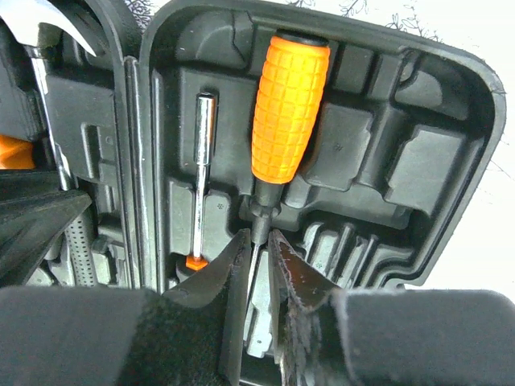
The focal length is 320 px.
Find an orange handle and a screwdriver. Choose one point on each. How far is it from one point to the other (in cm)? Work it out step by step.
Orange handle: at (292, 82), depth ≈ 12.5 cm
Screwdriver: at (206, 100), depth ≈ 14.4 cm
Difference across the image ≈ 3.7 cm
Depth difference = 14.4 − 12.5 = 1.9 cm
Total distance = √(difference across the image² + depth difference²) = √(3.7² + 1.9²) = 4.2 cm
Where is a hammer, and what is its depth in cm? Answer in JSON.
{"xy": [36, 23], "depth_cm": 13.6}
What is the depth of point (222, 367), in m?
0.067
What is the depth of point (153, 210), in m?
0.171
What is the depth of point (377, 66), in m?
0.135
